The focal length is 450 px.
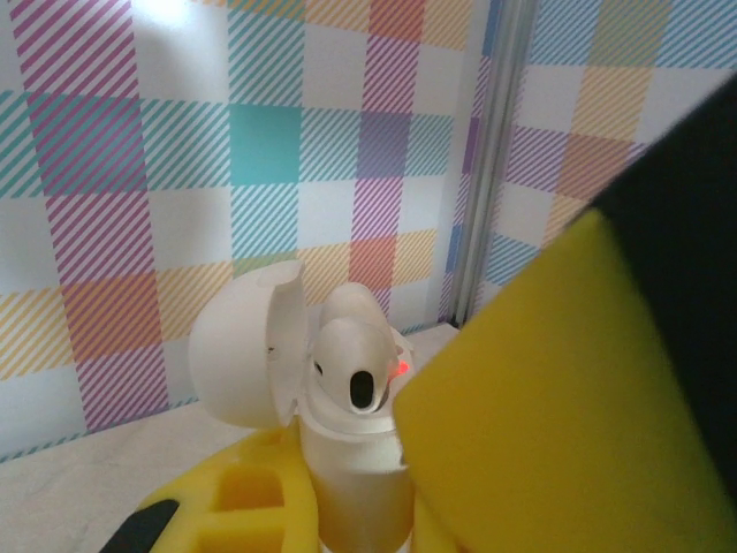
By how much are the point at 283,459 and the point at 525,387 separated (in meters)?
0.046

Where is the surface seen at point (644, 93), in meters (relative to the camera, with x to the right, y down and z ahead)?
(0.355, -0.232, 0.563)

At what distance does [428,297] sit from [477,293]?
0.312 ft

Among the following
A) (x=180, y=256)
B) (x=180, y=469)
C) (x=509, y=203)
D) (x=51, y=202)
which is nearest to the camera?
(x=51, y=202)

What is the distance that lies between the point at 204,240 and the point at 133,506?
27.2cm

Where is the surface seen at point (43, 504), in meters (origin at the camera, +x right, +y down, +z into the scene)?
(-0.285, 0.202, 0.401)

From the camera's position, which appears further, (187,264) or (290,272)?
(187,264)

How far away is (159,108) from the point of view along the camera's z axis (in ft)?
1.434

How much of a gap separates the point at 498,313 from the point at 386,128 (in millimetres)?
613

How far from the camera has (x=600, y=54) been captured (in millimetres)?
594

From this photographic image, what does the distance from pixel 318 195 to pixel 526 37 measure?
0.398 m

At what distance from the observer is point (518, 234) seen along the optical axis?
73.7 centimetres

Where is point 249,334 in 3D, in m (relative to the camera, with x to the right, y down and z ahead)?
(-0.016, 0.008, 0.062)

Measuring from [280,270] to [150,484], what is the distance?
17.36 inches

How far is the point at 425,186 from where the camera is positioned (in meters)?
0.697

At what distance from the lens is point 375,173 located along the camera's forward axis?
2.061 ft

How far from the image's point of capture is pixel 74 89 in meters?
0.391

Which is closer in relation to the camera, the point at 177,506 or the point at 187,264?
the point at 177,506

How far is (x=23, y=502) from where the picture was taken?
0.400 metres

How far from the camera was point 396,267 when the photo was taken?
720 millimetres

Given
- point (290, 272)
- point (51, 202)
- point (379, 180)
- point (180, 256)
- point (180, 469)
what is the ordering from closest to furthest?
point (290, 272) → point (51, 202) → point (180, 469) → point (180, 256) → point (379, 180)

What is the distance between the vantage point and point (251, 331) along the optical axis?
0.063 metres

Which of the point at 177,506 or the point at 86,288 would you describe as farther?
the point at 86,288
